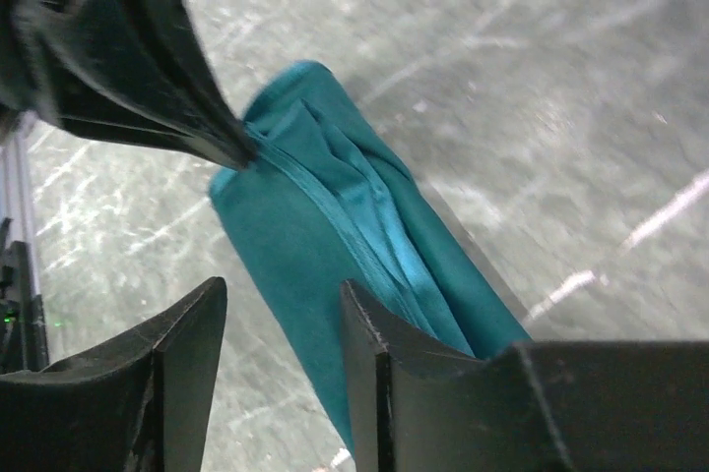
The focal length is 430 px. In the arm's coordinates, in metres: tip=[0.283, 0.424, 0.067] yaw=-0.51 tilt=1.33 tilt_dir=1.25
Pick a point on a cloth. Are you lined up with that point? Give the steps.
Cloth: pixel (330, 220)
Where the gripper would land if it went straight down: (359, 314)
Offset right in the picture ~ 0.001 m
Offset up in the picture ~ 0.036 m
Picture right, in the arm's axes = (cos(yaw), sin(yaw)) = (cos(-0.51), sin(-0.51)) = (0.873, -0.488)
Picture up, in the arm's axes = (-sin(yaw), cos(yaw)) = (0.488, 0.873)
Move = offset right * picture right + offset up * picture up = 0.001 * (0.873, -0.488) + 0.036 * (0.488, 0.873) = (0.018, 0.031) m
Goal = tip + move = (0.283, 0.424) + (0.018, 0.031) = (0.301, 0.455) m
Distance to move = sqrt(0.018**2 + 0.031**2) = 0.036 m
Lined up (within 0.02 m)? 0.036 >= 0.02, so no
